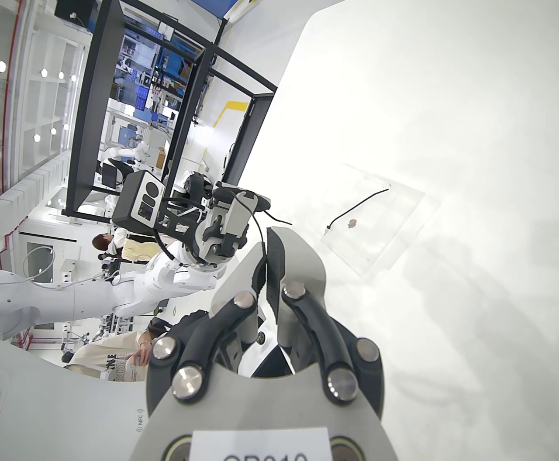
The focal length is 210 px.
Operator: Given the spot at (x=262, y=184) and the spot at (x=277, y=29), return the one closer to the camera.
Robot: the spot at (x=262, y=184)
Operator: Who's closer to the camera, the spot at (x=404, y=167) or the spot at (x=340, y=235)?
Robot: the spot at (x=404, y=167)
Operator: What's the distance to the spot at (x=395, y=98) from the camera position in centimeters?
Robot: 27.0 centimeters
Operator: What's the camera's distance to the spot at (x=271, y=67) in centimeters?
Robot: 199.8 centimeters
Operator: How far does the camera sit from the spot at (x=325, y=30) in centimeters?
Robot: 42.8 centimeters
